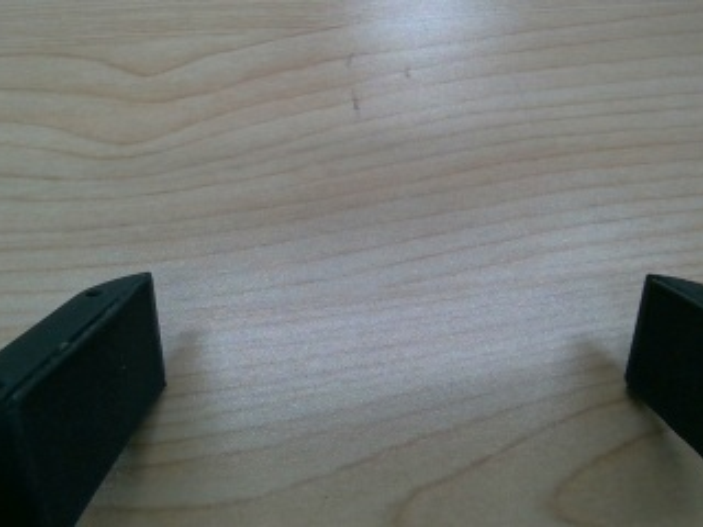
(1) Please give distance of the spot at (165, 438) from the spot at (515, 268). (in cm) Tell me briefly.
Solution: Just about 8.1 centimetres.
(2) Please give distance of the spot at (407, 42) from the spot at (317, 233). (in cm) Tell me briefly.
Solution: Just about 6.8 centimetres.
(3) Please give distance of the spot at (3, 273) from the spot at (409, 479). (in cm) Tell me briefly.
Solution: Just about 9.9 centimetres.
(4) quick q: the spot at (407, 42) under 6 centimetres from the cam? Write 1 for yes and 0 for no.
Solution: 0
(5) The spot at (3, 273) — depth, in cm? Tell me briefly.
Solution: I'd estimate 10.7 centimetres.
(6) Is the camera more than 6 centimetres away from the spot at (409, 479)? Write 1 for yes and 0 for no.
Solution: 1
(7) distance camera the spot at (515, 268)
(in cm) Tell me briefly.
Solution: It's roughly 10.8 centimetres from the lens.
